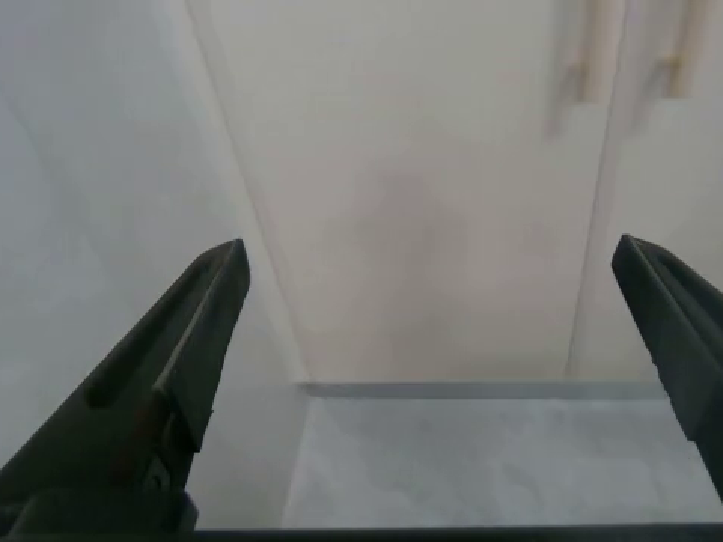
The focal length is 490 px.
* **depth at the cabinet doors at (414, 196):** 587mm.
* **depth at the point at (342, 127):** 547mm.
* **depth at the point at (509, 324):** 698mm.
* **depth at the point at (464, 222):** 599mm.
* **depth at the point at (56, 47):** 336mm.
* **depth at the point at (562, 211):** 570mm.
